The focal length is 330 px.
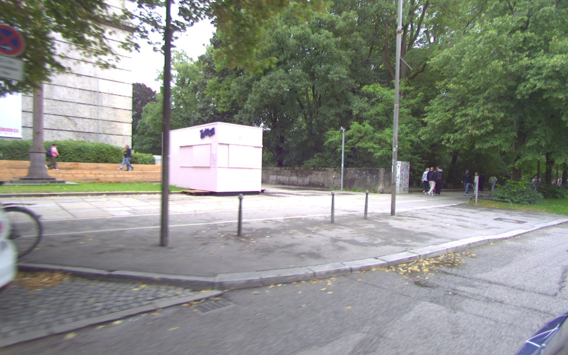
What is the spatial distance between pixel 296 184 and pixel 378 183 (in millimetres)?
7182

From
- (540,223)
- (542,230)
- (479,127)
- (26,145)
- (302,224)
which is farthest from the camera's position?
(26,145)

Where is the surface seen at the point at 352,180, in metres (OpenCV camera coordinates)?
(4.48, 0.22, 21.58)

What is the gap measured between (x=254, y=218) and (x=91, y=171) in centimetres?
1498

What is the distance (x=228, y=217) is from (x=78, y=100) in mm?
23360

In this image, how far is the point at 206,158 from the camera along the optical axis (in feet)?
48.5

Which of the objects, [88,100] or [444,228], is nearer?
[444,228]

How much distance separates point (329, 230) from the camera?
775cm

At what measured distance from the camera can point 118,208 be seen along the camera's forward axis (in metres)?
9.51

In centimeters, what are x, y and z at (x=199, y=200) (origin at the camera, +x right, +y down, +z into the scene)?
(-316, 83, 1210)

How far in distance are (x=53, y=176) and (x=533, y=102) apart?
25.1 meters

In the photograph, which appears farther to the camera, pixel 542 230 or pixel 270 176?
pixel 270 176

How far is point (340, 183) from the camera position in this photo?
22585mm

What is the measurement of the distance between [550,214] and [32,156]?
2287cm

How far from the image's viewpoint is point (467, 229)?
8.94 metres

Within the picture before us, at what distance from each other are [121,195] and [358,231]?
9824mm

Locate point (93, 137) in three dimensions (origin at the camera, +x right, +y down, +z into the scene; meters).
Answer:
(-15.55, -3.12, 26.29)

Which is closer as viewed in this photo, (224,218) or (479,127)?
(224,218)

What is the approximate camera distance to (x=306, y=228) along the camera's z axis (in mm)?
7820

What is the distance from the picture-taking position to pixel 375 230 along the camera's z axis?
8007 mm

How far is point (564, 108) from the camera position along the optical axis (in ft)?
46.4

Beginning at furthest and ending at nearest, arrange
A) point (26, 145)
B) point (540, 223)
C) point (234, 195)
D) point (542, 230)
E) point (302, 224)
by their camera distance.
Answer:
point (26, 145) → point (234, 195) → point (540, 223) → point (542, 230) → point (302, 224)

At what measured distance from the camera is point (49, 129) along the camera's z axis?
79.6ft
